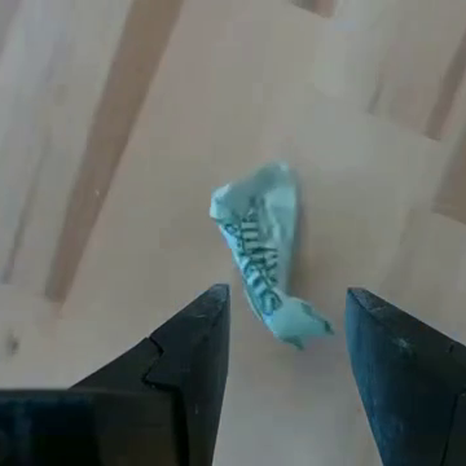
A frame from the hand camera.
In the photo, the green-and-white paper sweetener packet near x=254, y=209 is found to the left of the gripper.
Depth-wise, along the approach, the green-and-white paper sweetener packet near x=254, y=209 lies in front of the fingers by 2.4cm.
